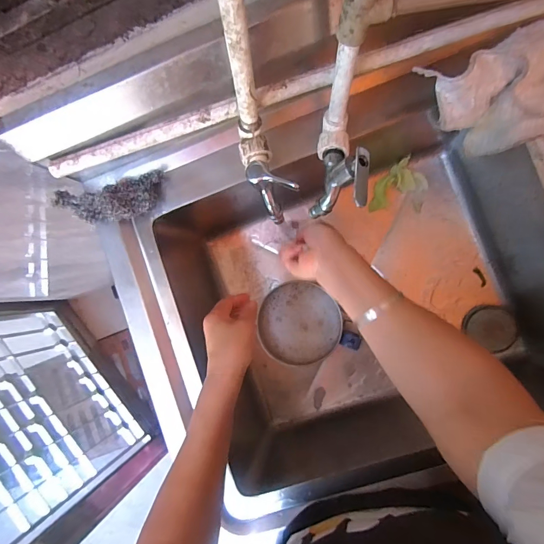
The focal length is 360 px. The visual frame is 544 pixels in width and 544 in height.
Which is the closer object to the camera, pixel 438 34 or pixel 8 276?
pixel 438 34

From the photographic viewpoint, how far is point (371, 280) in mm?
396

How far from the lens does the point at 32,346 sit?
116.1 cm

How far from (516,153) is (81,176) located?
0.602 metres

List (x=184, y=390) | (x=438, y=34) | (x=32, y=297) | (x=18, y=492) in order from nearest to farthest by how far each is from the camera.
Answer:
(x=438, y=34) → (x=184, y=390) → (x=18, y=492) → (x=32, y=297)

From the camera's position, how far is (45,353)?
4.349 ft

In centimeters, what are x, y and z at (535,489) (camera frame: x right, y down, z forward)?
(15.7, 13.0, 20.7)

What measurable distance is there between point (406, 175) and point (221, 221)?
14.32 inches

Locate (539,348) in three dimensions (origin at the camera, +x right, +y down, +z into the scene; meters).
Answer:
(0.444, 0.127, 0.577)

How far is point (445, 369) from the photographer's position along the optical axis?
316mm

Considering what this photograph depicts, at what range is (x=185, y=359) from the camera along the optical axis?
1.649ft

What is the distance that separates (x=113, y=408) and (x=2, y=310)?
0.455 meters

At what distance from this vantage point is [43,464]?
90.3 cm

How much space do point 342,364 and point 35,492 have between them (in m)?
0.771

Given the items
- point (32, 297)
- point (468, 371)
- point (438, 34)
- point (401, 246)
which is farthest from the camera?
point (32, 297)

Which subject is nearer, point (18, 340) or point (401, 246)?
point (401, 246)

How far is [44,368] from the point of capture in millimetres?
1317

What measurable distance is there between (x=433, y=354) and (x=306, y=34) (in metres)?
0.358

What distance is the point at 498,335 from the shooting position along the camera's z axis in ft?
2.082

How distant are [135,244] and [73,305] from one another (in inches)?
40.27

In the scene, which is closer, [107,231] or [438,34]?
[438,34]

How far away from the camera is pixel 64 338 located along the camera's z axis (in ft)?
4.118

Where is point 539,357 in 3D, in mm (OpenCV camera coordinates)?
(447, 143, 581)
